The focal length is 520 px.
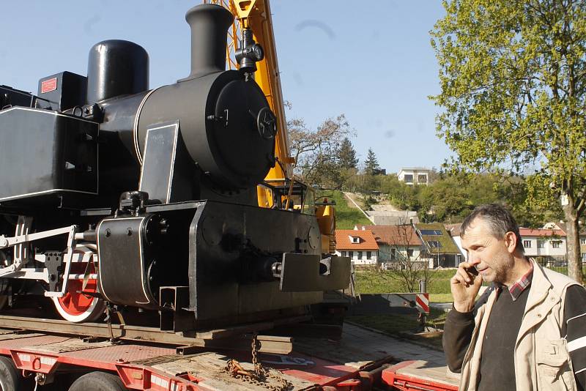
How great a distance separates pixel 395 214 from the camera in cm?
6506

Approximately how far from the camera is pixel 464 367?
2654 mm

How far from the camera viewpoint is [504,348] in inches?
96.1

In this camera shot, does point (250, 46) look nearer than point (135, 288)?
No

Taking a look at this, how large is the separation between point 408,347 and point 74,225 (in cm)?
575

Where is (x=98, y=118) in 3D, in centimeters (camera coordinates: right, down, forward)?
(-212, -84, 563)

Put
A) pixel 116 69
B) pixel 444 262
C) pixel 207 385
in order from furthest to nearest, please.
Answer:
1. pixel 444 262
2. pixel 116 69
3. pixel 207 385

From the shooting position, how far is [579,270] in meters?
13.9

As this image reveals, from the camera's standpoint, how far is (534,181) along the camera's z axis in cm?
1377

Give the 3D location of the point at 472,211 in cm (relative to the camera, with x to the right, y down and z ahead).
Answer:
(92, 8, 266)

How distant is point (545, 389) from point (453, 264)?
4982 centimetres

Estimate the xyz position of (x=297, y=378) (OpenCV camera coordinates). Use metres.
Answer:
(0.04, 1.48, 4.20)

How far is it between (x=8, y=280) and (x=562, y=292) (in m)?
5.91

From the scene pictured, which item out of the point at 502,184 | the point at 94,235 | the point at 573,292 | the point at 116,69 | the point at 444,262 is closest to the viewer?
the point at 573,292

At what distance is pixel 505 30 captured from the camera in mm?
14453

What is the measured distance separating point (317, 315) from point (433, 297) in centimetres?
1471

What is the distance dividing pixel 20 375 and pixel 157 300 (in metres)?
1.84

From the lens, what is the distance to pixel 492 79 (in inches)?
573

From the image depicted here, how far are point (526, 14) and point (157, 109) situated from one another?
12.9 metres

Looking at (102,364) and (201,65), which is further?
(201,65)

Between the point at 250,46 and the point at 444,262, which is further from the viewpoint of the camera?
the point at 444,262

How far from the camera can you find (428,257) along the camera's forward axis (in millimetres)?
45125

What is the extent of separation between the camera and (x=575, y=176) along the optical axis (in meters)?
13.6
